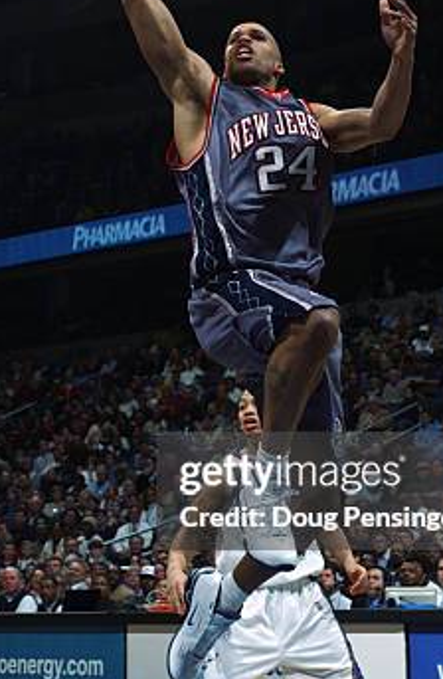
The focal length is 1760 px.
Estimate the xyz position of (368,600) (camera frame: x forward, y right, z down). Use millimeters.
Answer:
(15345, 1279, 2264)

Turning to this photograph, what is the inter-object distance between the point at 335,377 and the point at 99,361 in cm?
2441

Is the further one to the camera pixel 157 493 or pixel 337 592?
pixel 157 493

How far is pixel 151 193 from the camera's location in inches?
1202

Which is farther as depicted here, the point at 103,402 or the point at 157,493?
the point at 103,402

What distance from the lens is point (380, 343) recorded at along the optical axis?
2428 cm

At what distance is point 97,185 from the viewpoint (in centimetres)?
3192

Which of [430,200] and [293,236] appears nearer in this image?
[293,236]

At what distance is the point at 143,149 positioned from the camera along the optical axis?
32.1 metres

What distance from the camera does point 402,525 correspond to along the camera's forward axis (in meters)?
18.1

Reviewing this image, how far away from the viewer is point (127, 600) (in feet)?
57.7

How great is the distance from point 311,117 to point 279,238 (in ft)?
1.62

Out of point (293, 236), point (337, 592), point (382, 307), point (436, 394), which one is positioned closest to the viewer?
point (293, 236)

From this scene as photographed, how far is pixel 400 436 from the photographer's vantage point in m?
20.1

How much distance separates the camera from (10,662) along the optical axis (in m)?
16.9

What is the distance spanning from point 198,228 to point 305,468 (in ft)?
3.86

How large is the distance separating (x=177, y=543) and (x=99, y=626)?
353 inches

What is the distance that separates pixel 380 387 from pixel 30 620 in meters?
7.37

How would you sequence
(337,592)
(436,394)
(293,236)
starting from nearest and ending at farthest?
(293,236) < (337,592) < (436,394)

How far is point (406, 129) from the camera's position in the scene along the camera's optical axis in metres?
26.6

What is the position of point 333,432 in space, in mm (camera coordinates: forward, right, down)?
(6646, 421, 350)

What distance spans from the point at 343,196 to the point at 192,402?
4.12 meters

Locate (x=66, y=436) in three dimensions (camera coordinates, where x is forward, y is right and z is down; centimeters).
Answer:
(2689, -236, 147)
